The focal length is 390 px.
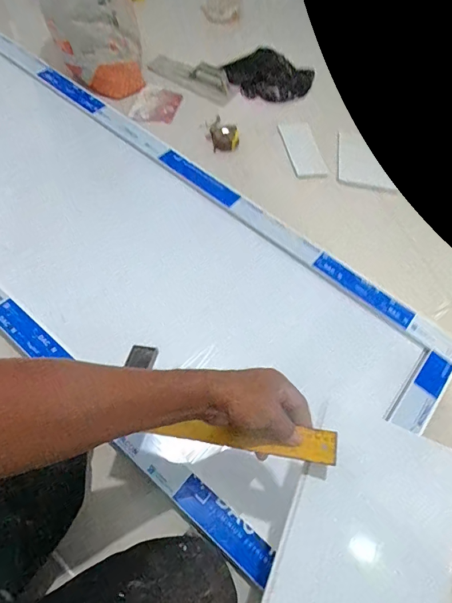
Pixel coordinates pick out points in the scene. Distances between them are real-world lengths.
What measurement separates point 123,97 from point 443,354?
1.086 metres

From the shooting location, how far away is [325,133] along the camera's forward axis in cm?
112.8

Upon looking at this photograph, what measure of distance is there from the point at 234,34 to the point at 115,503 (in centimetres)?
144.1

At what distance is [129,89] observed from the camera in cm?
115.1

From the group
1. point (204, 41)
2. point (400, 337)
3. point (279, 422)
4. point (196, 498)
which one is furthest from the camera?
point (204, 41)

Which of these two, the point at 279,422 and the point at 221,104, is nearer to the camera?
the point at 279,422

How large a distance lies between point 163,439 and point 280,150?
79.6cm

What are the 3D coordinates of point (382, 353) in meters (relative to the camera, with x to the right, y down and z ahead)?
(0.317, 0.106, 0.792)

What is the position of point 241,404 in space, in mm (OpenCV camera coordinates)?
(16, 110, 415)

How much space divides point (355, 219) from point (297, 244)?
19.3 centimetres

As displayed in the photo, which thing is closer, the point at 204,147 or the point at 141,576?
the point at 141,576

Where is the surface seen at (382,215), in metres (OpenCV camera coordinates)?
(0.393, -0.215, 0.982)

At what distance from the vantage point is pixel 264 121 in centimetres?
111.6

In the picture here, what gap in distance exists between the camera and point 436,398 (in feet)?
2.453

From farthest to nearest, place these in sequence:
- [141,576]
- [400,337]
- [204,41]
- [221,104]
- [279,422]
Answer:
[204,41], [221,104], [400,337], [141,576], [279,422]

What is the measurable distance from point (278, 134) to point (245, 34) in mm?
515

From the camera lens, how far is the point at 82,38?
0.988 metres

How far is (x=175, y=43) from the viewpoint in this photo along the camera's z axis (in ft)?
4.399

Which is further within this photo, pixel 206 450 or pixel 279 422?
pixel 206 450

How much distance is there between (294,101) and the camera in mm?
1170

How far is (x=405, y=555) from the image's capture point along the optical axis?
45.9 centimetres

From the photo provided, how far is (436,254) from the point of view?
93.2 cm

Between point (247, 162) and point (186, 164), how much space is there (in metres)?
0.171
